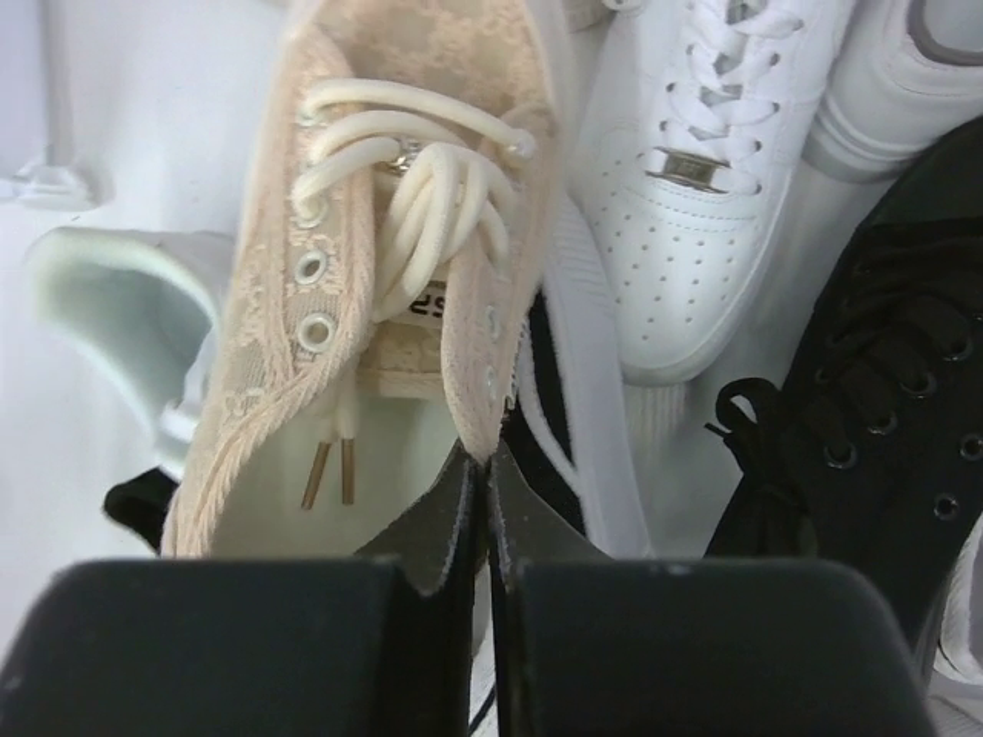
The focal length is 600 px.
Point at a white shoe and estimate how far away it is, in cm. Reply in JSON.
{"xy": [708, 88], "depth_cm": 20.6}
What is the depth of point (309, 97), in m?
0.138
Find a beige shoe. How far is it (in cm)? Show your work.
Position in the image: (401, 208)
Edge pixels: (239, 247), (523, 316)
Apparent span = √((523 − 239)² + (316 − 247)²) = 292 px
Actual span ≈ 6.8 cm
Depth = focal length × actual span / apparent span = 600 × 6.8 / 292 = 14.0 cm
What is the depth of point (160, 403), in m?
0.255
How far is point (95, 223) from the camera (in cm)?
35.4
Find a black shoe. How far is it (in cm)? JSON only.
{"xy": [862, 456], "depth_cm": 17.6}
